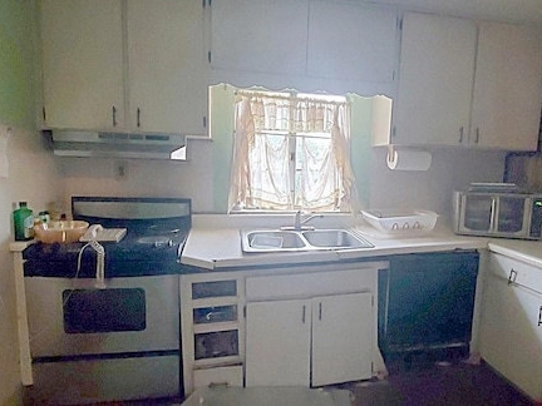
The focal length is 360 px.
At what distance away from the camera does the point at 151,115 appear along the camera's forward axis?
2122 mm

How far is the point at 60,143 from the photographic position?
2.24 meters

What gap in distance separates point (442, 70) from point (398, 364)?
1912mm

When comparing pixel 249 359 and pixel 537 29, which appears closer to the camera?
pixel 249 359

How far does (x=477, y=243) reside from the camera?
2166mm

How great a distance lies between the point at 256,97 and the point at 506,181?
6.80ft

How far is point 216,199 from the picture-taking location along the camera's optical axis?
2.55 metres

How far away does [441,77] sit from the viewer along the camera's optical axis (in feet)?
7.57

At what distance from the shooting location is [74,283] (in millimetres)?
1871

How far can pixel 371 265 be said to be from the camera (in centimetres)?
207

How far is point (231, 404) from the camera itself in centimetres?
176

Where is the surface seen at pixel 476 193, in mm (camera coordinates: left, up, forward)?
(-1386, 64, 2320)

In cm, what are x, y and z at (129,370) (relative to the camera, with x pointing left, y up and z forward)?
(72, -86, 195)

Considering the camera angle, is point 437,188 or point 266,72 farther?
point 437,188

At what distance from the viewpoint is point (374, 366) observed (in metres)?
2.14

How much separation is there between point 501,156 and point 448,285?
1.30 meters

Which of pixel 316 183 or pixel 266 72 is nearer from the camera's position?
pixel 266 72

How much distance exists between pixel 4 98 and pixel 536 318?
2.89m

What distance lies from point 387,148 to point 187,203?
4.84 feet

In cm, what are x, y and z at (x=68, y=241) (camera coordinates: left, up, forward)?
(104, -20, 200)

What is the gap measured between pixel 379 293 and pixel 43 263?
5.86 feet
